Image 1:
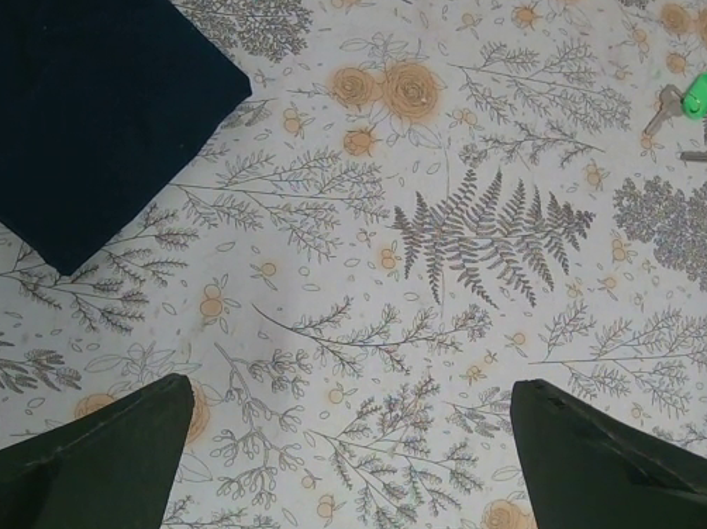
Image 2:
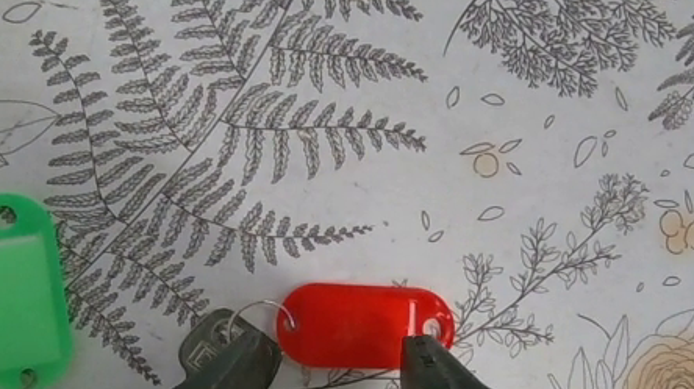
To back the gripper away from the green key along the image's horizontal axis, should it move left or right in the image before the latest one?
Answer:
Left.
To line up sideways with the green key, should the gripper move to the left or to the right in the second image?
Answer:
Left.
